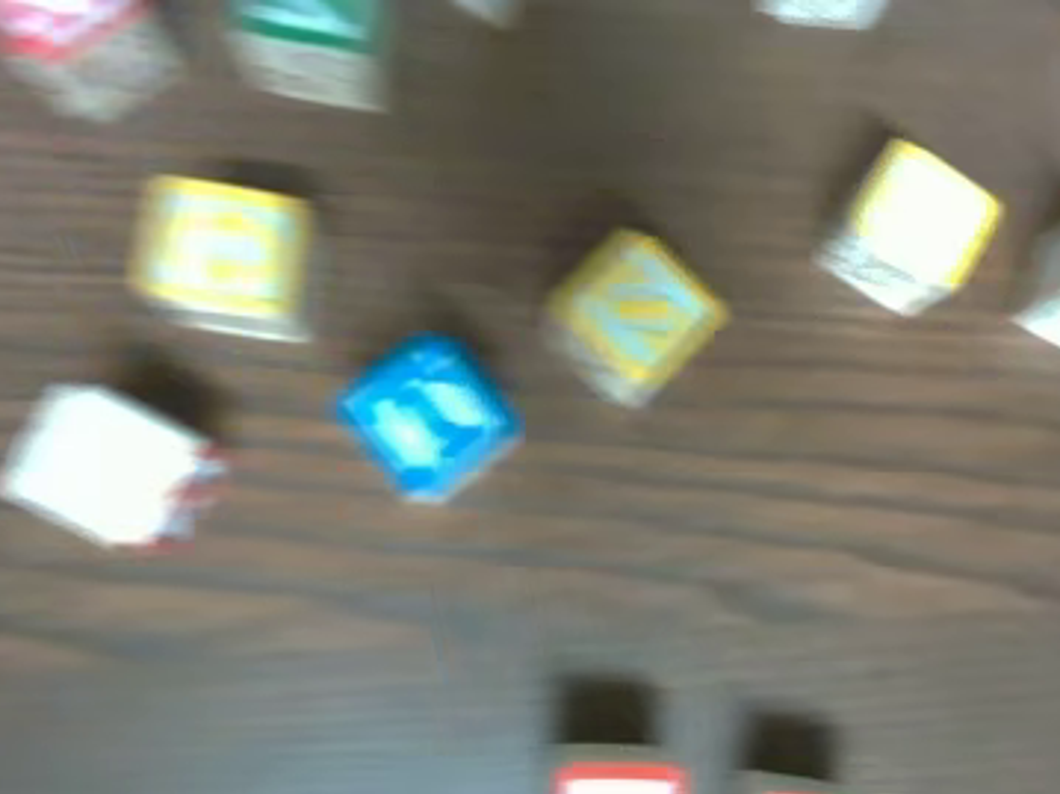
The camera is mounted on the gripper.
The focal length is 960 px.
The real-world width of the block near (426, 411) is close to 33 millimeters.
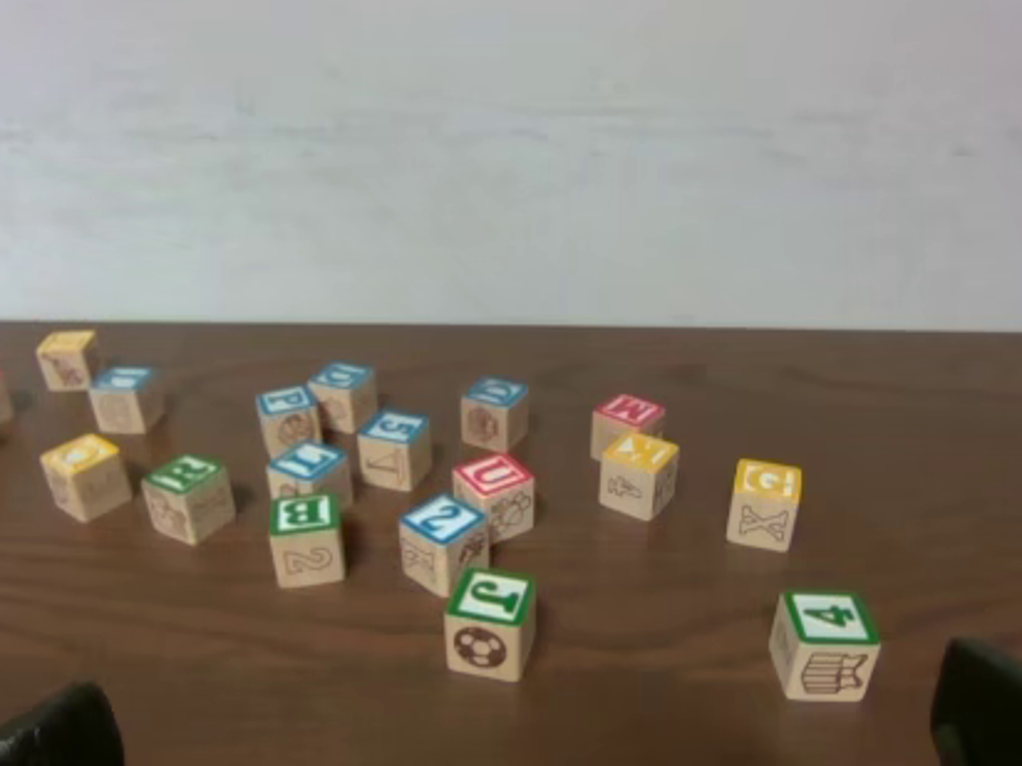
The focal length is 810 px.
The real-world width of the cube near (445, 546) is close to 39 millimeters.
